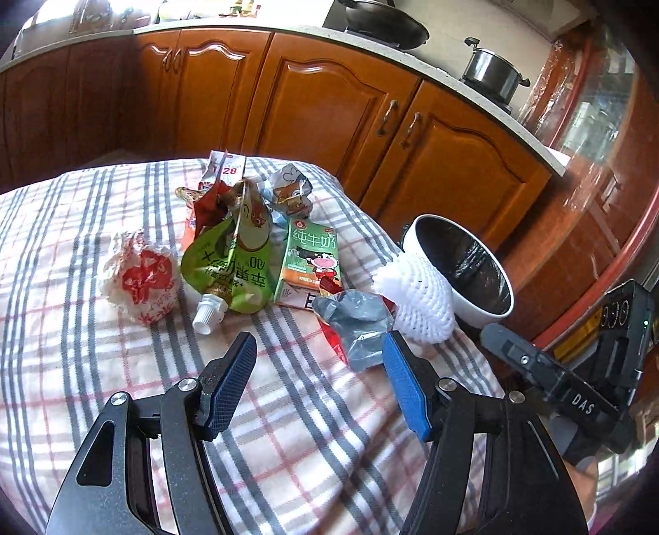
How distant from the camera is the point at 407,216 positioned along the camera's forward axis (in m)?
0.725

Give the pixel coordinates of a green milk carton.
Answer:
[311,259]

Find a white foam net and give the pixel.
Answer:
(416, 300)

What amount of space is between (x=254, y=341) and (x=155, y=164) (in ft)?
1.003

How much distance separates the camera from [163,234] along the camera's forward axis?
210mm

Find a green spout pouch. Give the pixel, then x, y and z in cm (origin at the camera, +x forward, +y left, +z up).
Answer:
(229, 268), at (18.3, 6.6, 0.2)

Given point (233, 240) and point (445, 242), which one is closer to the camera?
point (233, 240)

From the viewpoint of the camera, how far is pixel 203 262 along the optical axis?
0.593 ft

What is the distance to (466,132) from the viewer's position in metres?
0.512

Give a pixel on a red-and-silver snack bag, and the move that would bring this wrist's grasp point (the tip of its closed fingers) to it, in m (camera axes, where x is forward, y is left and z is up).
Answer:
[356,324], offset (0.025, -0.024, 0.001)

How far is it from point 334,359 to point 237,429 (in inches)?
3.54

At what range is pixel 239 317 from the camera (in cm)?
18.5

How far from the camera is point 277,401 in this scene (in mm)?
149

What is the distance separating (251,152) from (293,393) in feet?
2.715

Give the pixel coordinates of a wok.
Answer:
(382, 20)

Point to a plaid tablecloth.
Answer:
[103, 350]

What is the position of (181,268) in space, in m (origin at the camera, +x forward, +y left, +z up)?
(0.168, 0.100, 0.001)

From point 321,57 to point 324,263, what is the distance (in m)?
0.664

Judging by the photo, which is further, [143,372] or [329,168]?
[329,168]

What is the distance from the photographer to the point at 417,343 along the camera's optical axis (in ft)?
0.699

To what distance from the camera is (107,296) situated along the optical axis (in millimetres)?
125

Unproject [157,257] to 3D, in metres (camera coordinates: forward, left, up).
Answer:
(0.141, 0.104, 0.009)

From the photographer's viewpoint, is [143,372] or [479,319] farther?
[479,319]
